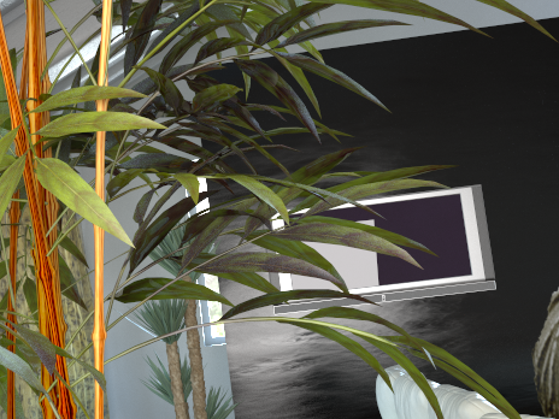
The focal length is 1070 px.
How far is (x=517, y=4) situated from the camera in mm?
8562

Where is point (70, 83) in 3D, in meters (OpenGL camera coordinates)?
(-1.48, 0.90, -7.49)

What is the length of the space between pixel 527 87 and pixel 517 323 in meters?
1.45

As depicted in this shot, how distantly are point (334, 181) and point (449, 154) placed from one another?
0.72 meters

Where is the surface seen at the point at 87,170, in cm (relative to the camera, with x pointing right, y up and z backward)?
(-152, 31, -838)

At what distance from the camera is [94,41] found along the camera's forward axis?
206 inches

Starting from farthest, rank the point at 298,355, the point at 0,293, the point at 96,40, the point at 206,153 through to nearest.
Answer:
the point at 0,293
the point at 298,355
the point at 96,40
the point at 206,153

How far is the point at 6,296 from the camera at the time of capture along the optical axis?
4.55 ft

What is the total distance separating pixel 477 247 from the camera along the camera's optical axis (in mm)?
6642

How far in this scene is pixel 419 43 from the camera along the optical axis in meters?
6.81

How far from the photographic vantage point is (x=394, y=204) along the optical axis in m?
6.66

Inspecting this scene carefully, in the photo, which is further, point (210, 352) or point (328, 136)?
point (210, 352)

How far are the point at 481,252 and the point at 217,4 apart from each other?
5.67 m

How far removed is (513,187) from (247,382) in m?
2.01

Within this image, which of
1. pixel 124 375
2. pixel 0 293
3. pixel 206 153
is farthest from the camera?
pixel 0 293

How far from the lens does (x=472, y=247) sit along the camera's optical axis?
6643 mm

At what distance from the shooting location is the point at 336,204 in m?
1.02

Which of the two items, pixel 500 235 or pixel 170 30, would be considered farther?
pixel 500 235

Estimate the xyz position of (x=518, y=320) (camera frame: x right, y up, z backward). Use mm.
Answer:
(1424, -670, -6656)

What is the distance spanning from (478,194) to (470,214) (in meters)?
0.14

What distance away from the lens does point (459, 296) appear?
6.67 metres

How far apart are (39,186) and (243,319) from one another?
25 centimetres

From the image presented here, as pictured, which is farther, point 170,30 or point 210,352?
point 210,352
